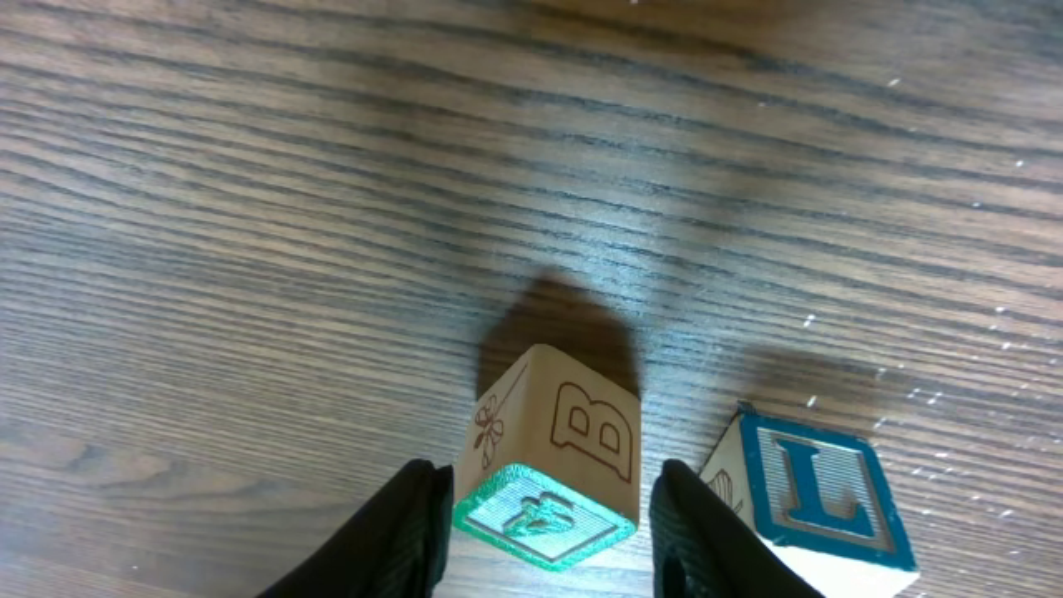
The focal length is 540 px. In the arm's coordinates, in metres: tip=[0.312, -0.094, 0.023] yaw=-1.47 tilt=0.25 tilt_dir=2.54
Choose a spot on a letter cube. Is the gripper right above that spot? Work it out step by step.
Letter cube: at (548, 467)
Going straight down, the gripper lands at: (528, 486)
Gap right in the picture ≈ 0.003 m
Gap up in the picture ≈ 0.004 m
Picture right, in the arm's axes = (cos(yaw), sin(yaw)) = (cos(-1.47), sin(-1.47)) = (0.101, -0.995)
Picture up, in the arm's axes = (-sin(yaw), cos(yaw)) = (0.995, 0.101)
Move = gap right * picture right + gap up * picture up = 0.003 * (0.101, -0.995) + 0.004 * (0.995, 0.101) = (0.004, -0.003) m
New position = tip + move = (0.312, -0.094) + (0.004, -0.003) = (0.316, -0.097) m
Length of the move = sqrt(0.004^2 + (-0.003)^2) = 0.005 m
Lined up (within 0.02 m)? 0.005 < 0.02, so yes
